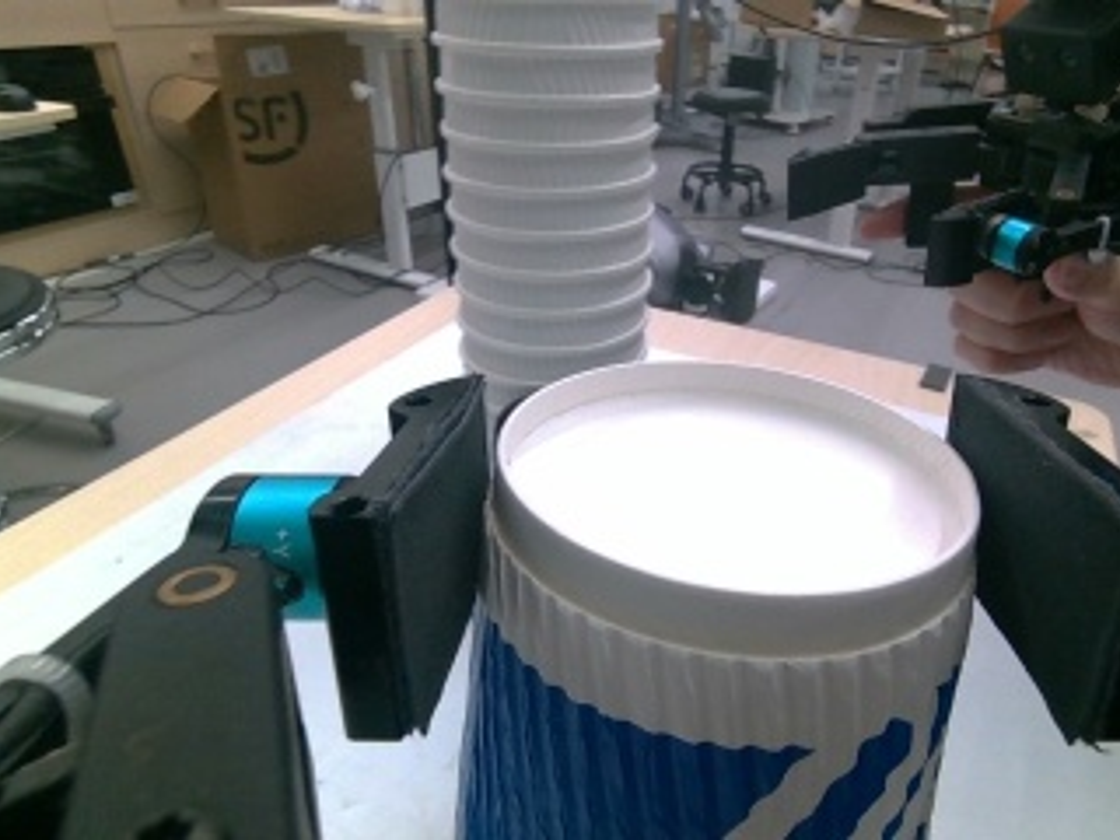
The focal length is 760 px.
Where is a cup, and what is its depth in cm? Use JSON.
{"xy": [726, 603], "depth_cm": 7.1}
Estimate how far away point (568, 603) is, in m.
0.078
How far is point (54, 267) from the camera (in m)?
2.215
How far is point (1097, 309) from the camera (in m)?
0.305
